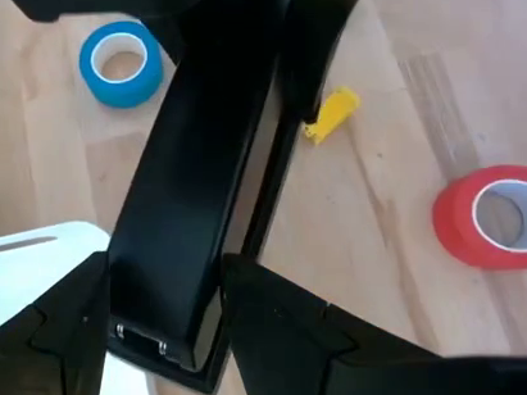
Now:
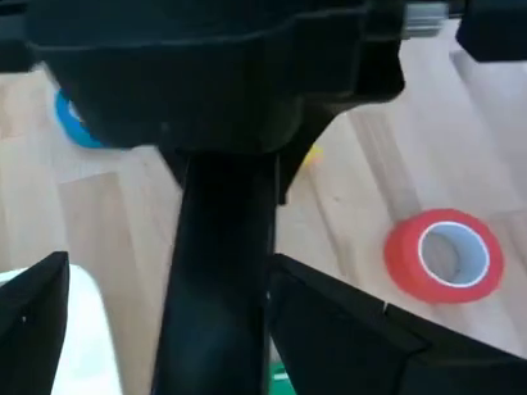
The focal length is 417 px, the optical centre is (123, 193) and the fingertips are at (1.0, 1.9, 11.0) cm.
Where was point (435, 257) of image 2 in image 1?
[493, 219]
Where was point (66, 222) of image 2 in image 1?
[92, 182]
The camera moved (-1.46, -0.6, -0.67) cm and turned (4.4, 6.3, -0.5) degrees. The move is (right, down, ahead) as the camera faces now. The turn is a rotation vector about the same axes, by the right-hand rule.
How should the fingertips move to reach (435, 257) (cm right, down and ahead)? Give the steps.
In image 1: (493, 219)
Lens distortion: small
Corrected for the turn = (493, 219) rotated by (-4.4, -6.3, 0.5) degrees = (420, 251)
Disparity in x = 420 - 435 = -15 px
Pixels from centre = 420 - 123 = 297 px
Depth = (focal length × move right - pixels from centre × move ahead) / disparity = (417 × (-1.46) - 297 × (-0.67)) / (-15) = (-608.82 - (-198.99)) / (-15) = -409.83 / (-15) = 27.3 cm
Right of the camera ≈ 20.7 cm
Down from the camera ≈ 4.2 cm
From the fingertips = (right, down, depth) - fingertips = (20.7, 4.2, 27.3) - (1.0, 1.9, 11.0) = (19.7, 2.3, 16.3) cm
Between the fingers? no
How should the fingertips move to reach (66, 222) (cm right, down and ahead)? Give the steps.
In image 1: (92, 182)
Lens distortion: small
Corrected for the turn = (92, 182) rotated by (-4.4, -6.3, 0.5) degrees = (45, 214)
Disparity in x = 45 - 66 = -21 px
Pixels from centre = 45 - 123 = -78 px
Depth = (focal length × move right - pixels from centre × move ahead) / disparity = (417 × (-1.46) - (-78) × (-0.67)) / (-21) = (-608.82 - 52.26) / (-21) = -661.08 / (-21) = 31.5 cm
Right of the camera = (x - centre x) × depth / focal length = (66 - 123) × 31.5 / 417 = -4.3 cm
Down from the camera = (y - centre y) × depth / focal length = (222 - 193) × 31.5 / 417 = 2.2 cm
From the fingertips = (right, down, depth) - fingertips = (-4.3, 2.2, 31.5) - (1.0, 1.9, 11.0) = (-5.3, 0.3, 20.5) cm
Between the fingers? no
